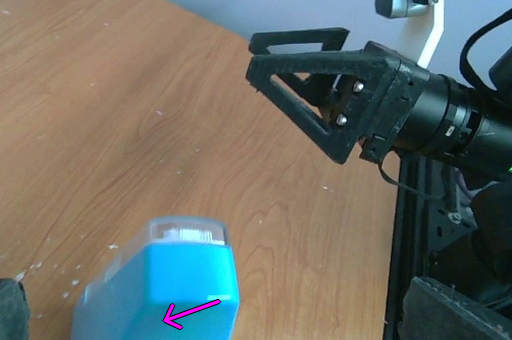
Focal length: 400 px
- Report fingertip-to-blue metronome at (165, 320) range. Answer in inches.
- approximately 2.8 inches
